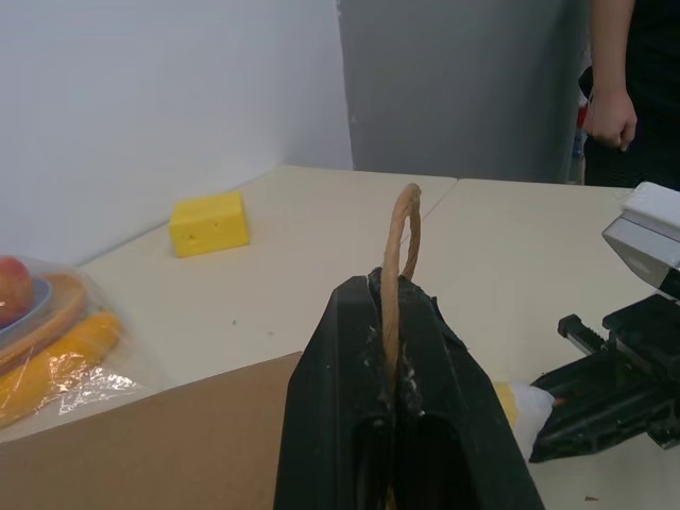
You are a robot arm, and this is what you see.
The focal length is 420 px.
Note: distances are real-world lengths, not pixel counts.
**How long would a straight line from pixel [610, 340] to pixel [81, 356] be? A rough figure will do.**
15 inches.

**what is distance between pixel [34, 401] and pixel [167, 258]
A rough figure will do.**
10 inches.

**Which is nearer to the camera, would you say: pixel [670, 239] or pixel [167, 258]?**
Pixel [670, 239].

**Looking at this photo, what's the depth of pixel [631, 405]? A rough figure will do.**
7 inches.

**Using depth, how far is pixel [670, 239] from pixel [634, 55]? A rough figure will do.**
37 inches.

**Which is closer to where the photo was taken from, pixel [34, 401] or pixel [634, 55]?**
Pixel [34, 401].

